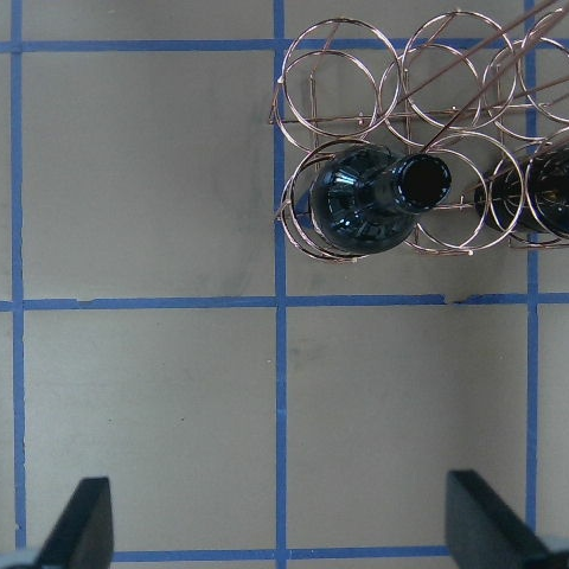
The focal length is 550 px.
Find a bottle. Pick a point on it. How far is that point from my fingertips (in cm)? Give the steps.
Where the fingertips would meet: pixel (275, 487), depth ≈ 16.0 cm
Bottle: pixel (369, 195), depth ≈ 31.4 cm
Ahead = object depth - fingertip depth = 31.4 - 16.0 = 15.4 cm
Right of the fingertips ≈ 6.4 cm
Down from the fingertips ≈ -11.0 cm
Distance = √(ahead² + right² + down²) = √(15.4² + 6.4² + (-11.0)²) = 20.0 cm
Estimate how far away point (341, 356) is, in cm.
51.6
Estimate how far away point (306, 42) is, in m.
0.51
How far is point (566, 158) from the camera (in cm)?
37.7
